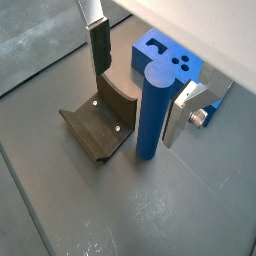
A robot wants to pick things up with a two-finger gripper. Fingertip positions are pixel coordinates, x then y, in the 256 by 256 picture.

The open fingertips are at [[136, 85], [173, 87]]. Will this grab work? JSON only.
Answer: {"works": true}

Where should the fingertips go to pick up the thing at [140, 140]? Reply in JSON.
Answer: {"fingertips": [[135, 89], [177, 101]]}

